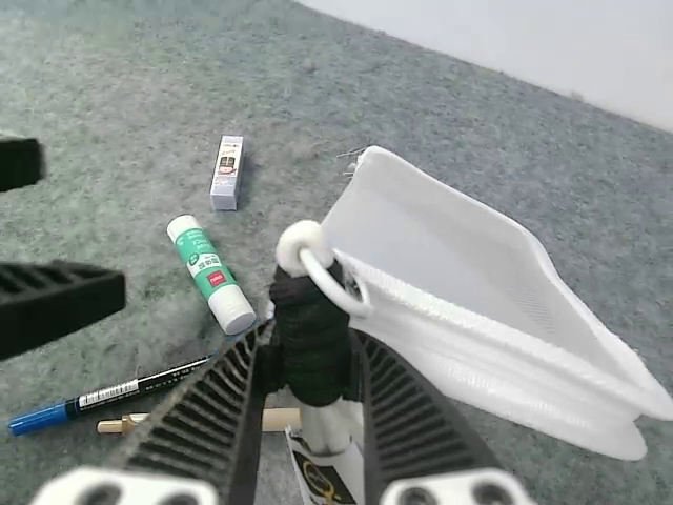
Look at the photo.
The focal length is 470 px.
The direct distance between the surface at 199,58 and the surface at 643,478 works out to 47.7 centimetres.
Along the camera's viewing axis, the surface at 635,19 is 41.3 centimetres out.
Of the surface at 199,58 and the surface at 239,179, the one farther from the camera is the surface at 199,58.
The distance between the camera and the surface at 215,189 comes out to 33.0 centimetres.
The surface at 643,478 has a depth from the camera of 26.0 centimetres.
Seen from the camera, the surface at 26,400 lies at a depth of 24.8 centimetres.
The distance between the lens and the surface at 144,80 is 42.6 centimetres.
From the surface at 215,189 to the surface at 239,179 it is 2.3 centimetres.
